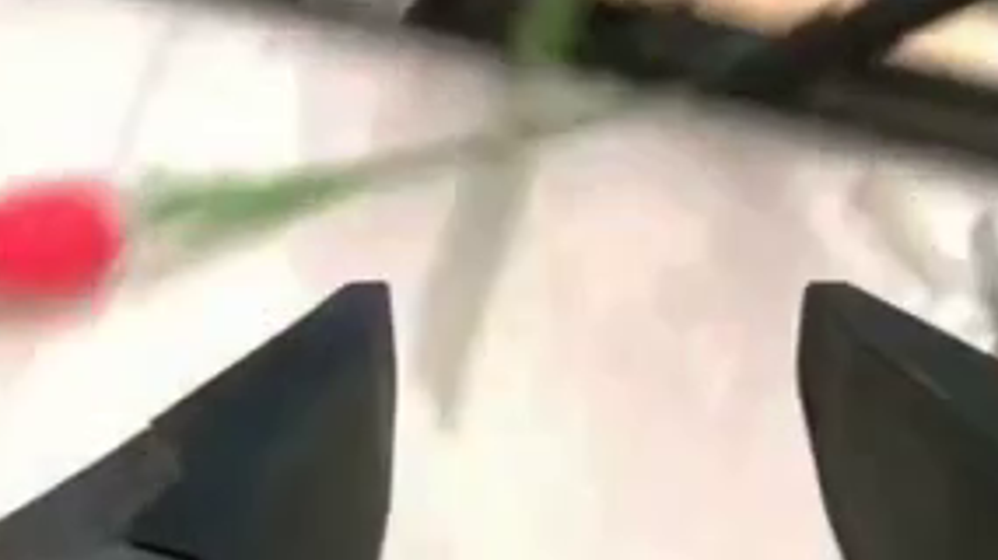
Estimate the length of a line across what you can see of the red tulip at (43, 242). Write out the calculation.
True size ≈ 4.1 cm
Opposite edges: (37, 182), (50, 307)
Size in pixels = √((50 - 37)² + (307 - 182)²) = 126 px
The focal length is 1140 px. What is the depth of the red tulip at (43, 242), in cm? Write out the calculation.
Depth = focal length · true size / size in pixels = 1140 · 4.1 / 126 = 37.1 cm
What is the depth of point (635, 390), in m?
0.40
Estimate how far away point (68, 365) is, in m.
0.35
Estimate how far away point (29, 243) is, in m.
0.35
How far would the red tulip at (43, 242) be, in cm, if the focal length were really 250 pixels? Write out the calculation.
Depth = focal length · true size / size in pixels = 250 · 4.1 / 126 = 8.1 cm
